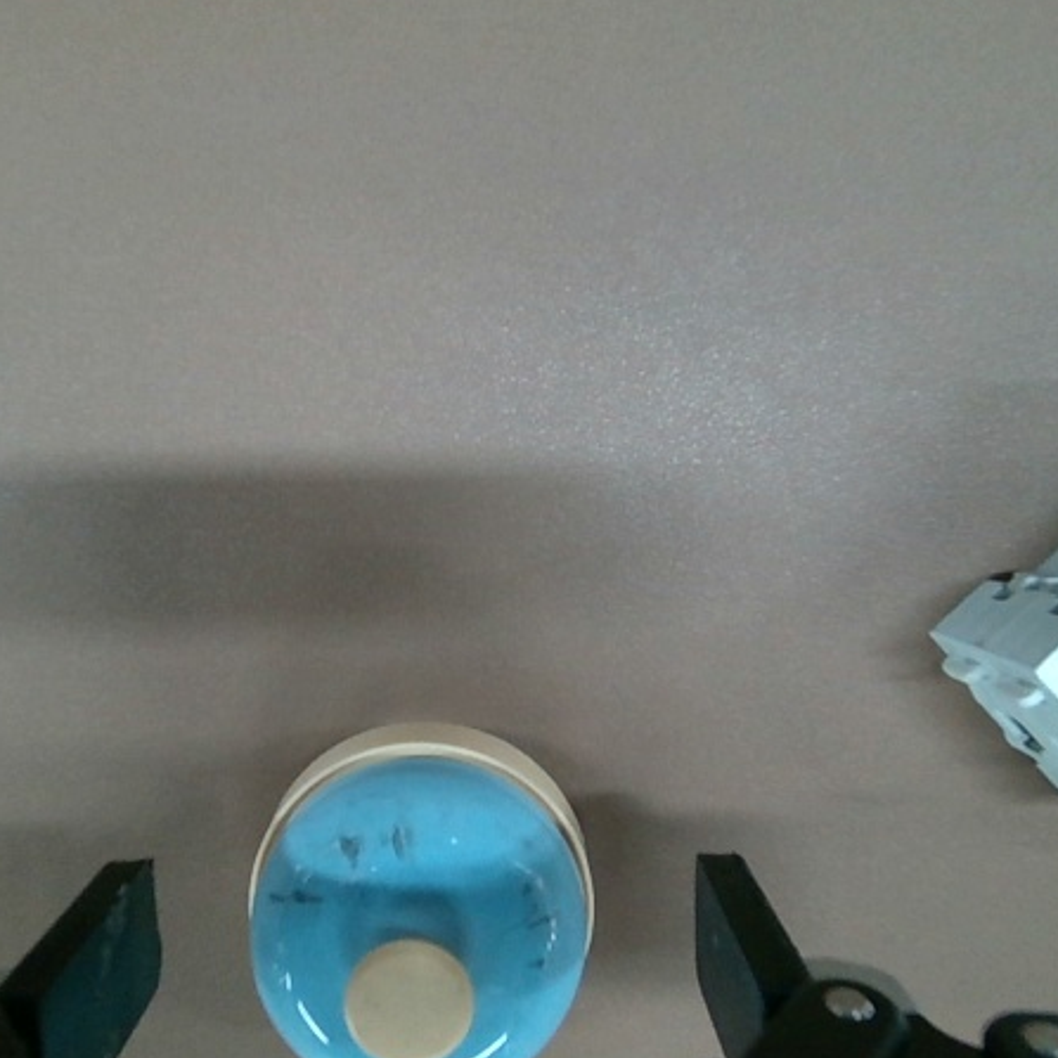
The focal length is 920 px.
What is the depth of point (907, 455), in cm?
17.1
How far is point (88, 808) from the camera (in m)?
0.176
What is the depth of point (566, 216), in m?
0.167
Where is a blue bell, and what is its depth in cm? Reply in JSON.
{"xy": [417, 912], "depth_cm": 14.1}
